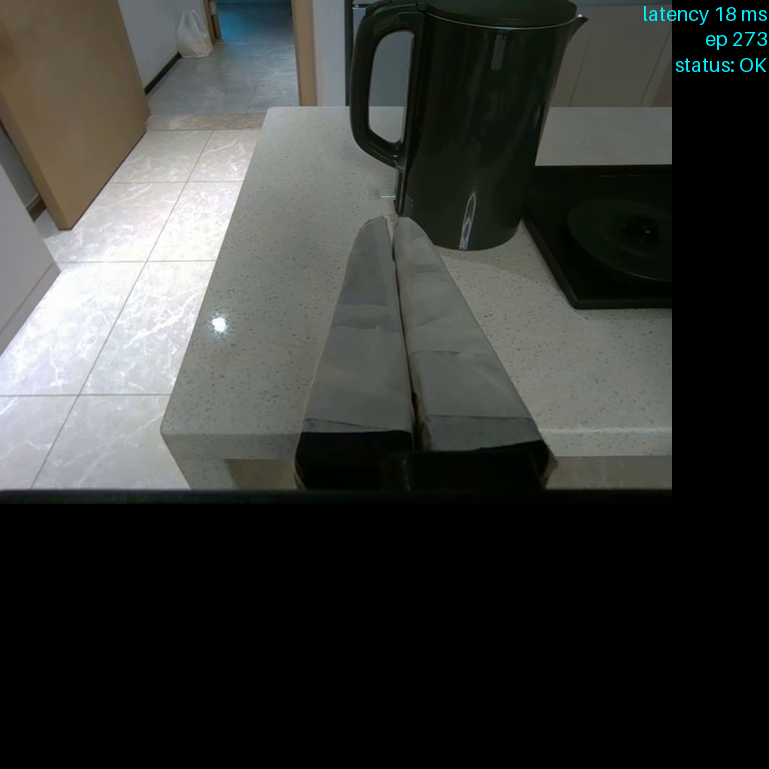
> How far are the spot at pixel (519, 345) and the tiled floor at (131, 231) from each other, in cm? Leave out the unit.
196.1
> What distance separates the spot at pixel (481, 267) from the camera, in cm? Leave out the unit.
45.7
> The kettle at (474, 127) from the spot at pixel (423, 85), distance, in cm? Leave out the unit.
6.1
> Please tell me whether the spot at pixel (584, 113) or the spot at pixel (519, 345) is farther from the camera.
spot at pixel (584, 113)
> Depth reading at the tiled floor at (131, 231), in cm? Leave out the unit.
202.3
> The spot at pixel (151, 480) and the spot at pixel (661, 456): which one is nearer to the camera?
spot at pixel (661, 456)
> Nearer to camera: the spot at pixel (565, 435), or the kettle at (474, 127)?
spot at pixel (565, 435)
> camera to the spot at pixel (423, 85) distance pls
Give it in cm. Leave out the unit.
41.0
